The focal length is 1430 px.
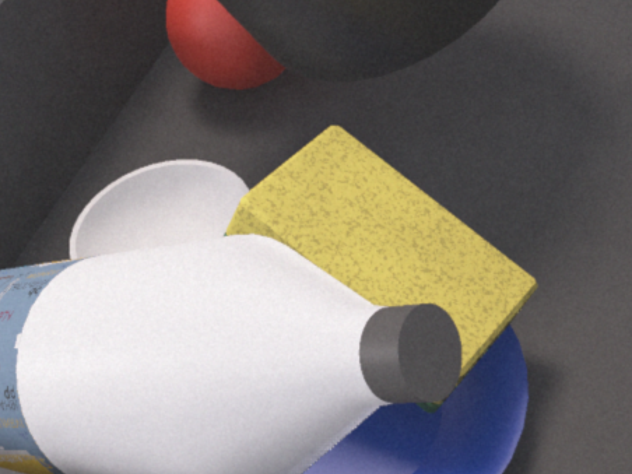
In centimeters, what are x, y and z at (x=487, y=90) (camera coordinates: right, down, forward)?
(9.2, -7.9, 76.6)

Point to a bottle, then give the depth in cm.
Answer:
(134, 367), 46.3 cm

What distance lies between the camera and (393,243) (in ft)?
1.949

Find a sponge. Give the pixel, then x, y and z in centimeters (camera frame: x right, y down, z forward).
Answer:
[385, 239], at (2.9, 0.1, 59.4)

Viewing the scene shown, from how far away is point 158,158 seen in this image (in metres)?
0.783

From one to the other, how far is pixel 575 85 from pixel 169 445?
37.5 centimetres

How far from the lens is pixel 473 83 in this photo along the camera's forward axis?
0.772 metres

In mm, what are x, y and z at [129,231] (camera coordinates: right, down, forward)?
(-96, -3, 734)

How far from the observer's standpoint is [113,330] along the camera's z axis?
475 mm

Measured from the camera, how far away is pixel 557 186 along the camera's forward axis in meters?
0.706

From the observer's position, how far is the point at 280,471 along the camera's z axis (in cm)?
47.1

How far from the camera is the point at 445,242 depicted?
606mm

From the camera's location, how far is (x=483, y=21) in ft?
2.645
